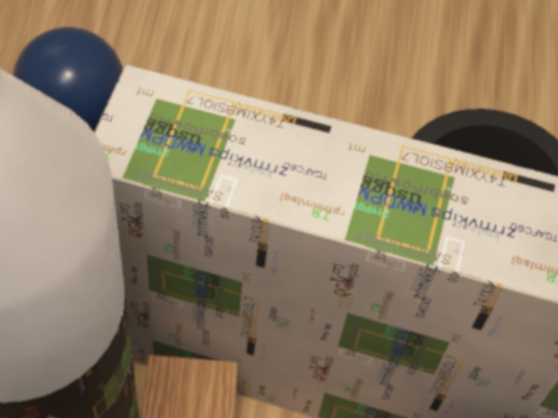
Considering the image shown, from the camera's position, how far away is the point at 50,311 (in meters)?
0.348

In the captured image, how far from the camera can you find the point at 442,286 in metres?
0.418

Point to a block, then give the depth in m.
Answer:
[190, 409], 0.516 m

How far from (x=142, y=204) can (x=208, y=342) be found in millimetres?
116

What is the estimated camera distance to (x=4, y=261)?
12.74 inches

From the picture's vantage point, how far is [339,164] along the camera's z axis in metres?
0.429

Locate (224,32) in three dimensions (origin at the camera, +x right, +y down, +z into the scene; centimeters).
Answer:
(-3.5, -11.4, 69.7)

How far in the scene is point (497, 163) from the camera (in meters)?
0.434

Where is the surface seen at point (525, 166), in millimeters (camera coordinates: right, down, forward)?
(139, -24, 626)

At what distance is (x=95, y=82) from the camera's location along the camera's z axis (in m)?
0.599

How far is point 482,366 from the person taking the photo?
0.463 meters

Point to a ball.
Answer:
(71, 70)

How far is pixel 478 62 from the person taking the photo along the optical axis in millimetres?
697

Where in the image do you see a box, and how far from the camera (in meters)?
[415, 286], 0.423 meters
